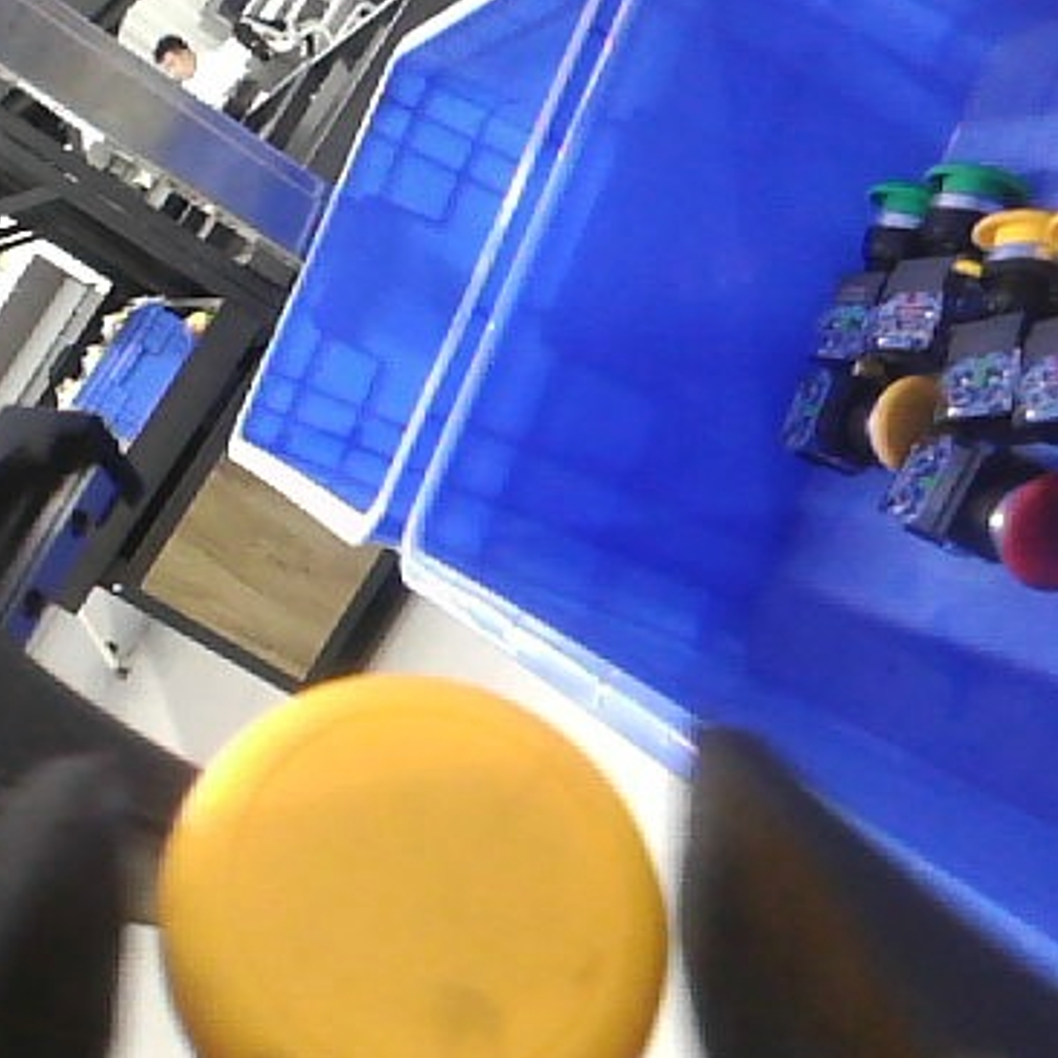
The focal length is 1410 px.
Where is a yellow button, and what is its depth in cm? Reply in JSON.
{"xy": [414, 926], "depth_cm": 9.8}
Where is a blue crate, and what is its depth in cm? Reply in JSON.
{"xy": [478, 99], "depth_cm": 102.6}
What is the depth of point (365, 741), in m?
0.109
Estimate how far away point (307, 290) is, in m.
1.050
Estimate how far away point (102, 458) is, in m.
0.205
